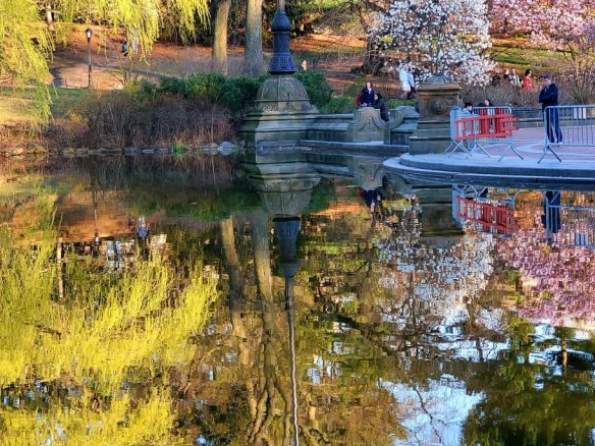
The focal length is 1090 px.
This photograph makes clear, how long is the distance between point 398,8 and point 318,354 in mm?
45286

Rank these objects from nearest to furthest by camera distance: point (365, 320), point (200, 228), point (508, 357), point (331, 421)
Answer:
point (331, 421)
point (508, 357)
point (365, 320)
point (200, 228)

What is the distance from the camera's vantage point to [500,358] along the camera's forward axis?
7.49 metres

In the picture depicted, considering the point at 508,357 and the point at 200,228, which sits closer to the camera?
the point at 508,357

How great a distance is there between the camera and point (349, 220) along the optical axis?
15710mm

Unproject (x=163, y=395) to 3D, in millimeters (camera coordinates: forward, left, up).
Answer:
(6875, 848, -1092)

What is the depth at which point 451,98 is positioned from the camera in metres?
26.4

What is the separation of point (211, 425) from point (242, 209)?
1147 centimetres

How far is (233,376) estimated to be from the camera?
283 inches

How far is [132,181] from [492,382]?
18.8 meters

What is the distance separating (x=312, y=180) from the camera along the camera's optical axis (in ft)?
77.2

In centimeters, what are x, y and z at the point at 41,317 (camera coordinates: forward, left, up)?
(935, 222, -82)

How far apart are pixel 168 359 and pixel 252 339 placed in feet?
2.36

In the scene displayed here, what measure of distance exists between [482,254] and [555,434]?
6.38m

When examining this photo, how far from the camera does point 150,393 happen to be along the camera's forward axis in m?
6.95

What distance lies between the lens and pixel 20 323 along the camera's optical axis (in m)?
9.07

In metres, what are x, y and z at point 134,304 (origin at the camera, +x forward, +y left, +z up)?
(9.80, 1.47, -0.74)

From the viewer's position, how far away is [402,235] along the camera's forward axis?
1387cm

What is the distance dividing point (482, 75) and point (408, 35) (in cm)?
446

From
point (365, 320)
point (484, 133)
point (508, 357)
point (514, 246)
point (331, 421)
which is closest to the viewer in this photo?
point (331, 421)

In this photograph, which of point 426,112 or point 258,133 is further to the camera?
point 258,133

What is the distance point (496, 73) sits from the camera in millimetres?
52946
